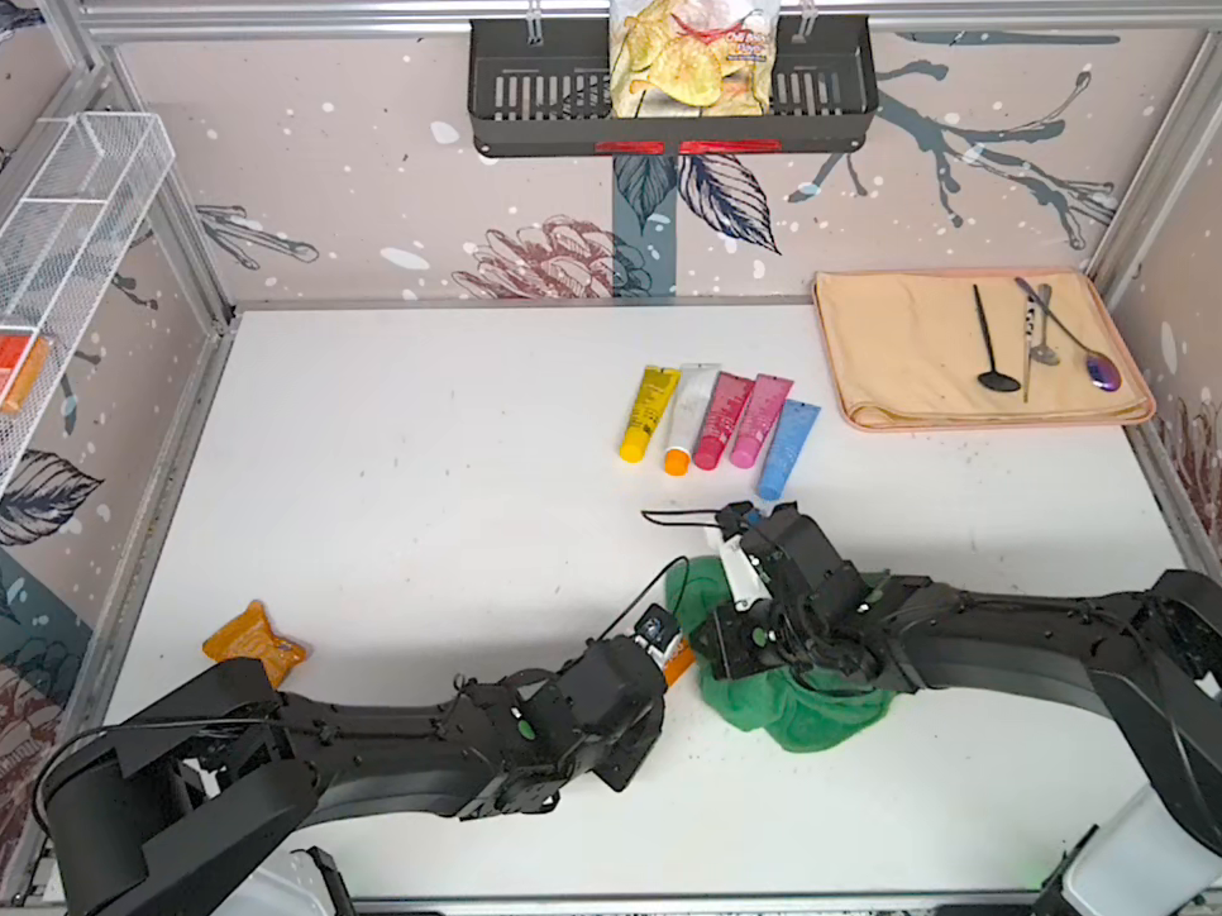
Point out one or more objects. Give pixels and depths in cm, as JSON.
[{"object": "yellow toothpaste tube", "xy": [657, 389], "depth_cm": 112.7}, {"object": "dark pink toothpaste tube", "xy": [730, 392], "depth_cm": 112.4}, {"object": "beige cloth mat", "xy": [910, 348], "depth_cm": 119.6}, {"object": "white wire shelf basket", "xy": [85, 191], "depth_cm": 91.4}, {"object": "black ladle", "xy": [994, 380], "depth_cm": 113.5}, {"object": "purple spoon", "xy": [1104, 376], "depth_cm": 114.8}]
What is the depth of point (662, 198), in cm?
117.9
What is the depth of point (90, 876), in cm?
43.2
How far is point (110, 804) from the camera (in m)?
0.451
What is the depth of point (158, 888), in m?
0.423
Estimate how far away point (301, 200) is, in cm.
116.6
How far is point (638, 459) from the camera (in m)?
1.065
